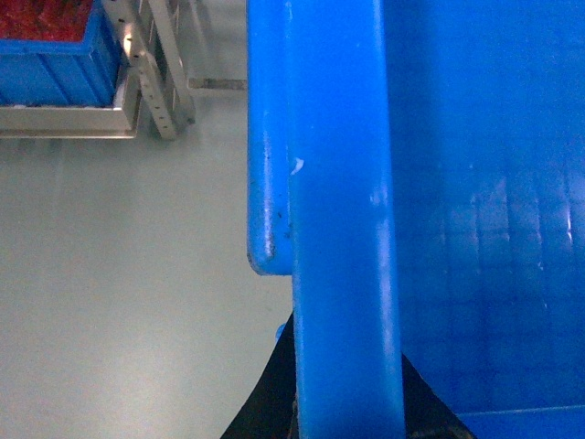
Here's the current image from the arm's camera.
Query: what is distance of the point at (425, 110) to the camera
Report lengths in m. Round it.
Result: Depth: 0.23 m.
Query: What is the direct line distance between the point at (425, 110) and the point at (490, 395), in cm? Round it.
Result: Around 18 cm.
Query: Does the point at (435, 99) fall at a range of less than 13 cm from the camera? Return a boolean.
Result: False
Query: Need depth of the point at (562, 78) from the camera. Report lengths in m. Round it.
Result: I'd say 0.25 m.
